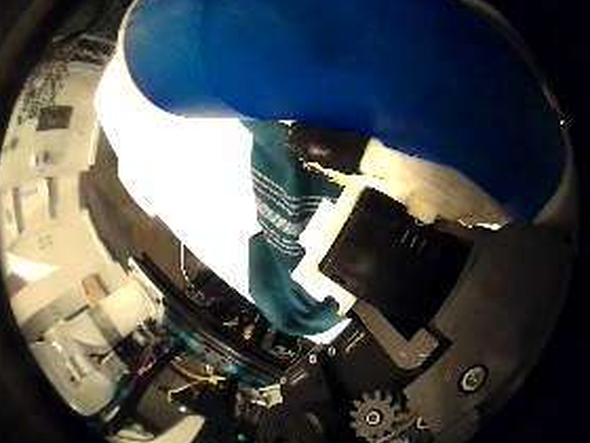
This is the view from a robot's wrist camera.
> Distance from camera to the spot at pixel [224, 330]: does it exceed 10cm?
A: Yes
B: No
A
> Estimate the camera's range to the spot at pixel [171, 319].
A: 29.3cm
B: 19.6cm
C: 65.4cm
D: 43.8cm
A
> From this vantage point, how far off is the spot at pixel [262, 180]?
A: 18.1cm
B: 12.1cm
A
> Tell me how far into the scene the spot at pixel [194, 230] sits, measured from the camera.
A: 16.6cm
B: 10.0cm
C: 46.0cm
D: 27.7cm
D
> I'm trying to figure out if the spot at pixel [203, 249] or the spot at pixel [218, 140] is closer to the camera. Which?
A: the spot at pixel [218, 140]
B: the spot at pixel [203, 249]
A
